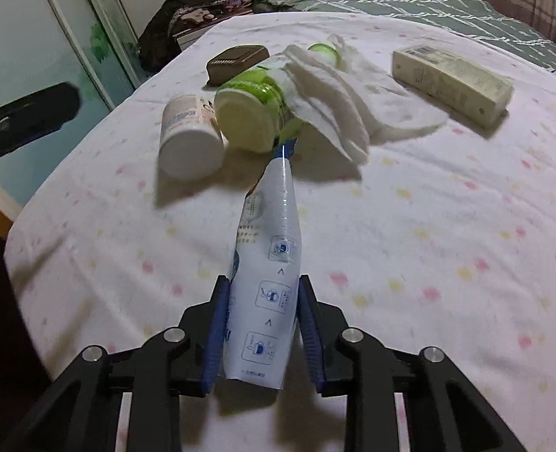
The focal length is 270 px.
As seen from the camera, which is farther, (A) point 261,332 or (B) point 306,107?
(B) point 306,107

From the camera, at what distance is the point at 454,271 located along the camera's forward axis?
12.5 cm

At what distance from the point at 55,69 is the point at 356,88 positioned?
808mm

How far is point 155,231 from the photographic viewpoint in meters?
0.177

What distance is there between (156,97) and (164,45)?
1.761 m

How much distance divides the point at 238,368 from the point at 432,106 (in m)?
0.249

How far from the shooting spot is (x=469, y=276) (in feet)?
0.398

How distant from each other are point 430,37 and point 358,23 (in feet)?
0.371

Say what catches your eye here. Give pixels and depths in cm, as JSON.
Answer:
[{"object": "green drink bottle", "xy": [251, 109], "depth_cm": 15.9}, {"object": "white pill bottle", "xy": [189, 135], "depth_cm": 16.3}, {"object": "crumpled white tissue", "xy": [344, 104], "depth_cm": 16.1}]

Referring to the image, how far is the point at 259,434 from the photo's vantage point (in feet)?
0.328

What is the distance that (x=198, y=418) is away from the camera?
10.7cm

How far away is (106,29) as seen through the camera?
97.7cm

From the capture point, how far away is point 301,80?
0.163 metres

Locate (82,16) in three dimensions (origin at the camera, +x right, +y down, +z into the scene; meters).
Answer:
(-0.896, -0.972, 0.720)

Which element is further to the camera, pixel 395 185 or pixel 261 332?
pixel 395 185

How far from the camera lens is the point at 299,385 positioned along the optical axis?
4.37 inches

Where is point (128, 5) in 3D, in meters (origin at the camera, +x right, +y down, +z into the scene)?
(-1.154, -1.740, 1.358)

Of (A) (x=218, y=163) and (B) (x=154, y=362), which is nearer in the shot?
(B) (x=154, y=362)
